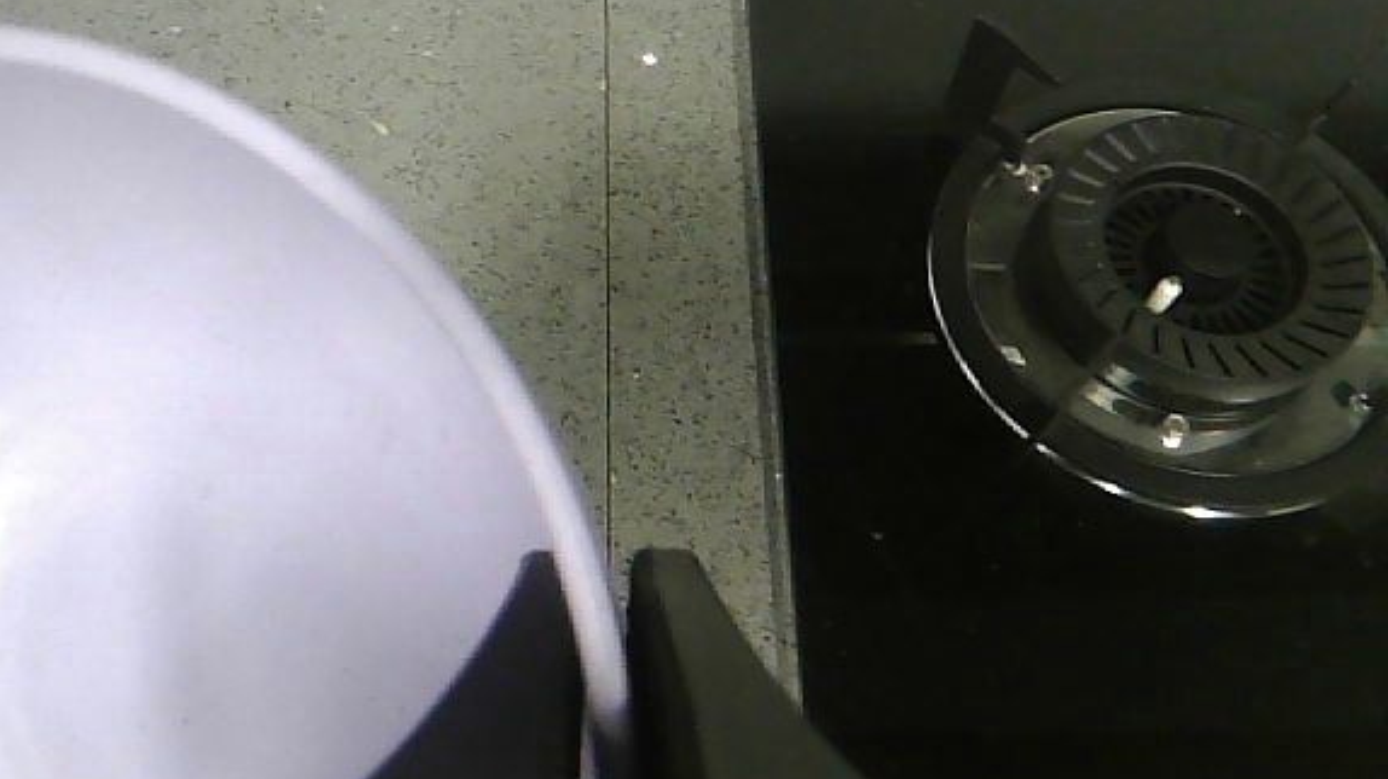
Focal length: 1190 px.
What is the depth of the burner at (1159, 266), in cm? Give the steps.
Actual span ≈ 14.7 cm
Endpoints: (1159, 110), (1159, 504)
Span in the image = 504 - 110 = 394 px
Distance from the camera = focal length * actual span / span in the image = 1190 * 14.7 / 394 = 44.4 cm
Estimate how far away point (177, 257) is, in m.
0.145
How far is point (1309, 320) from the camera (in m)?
0.406
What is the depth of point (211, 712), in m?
0.152
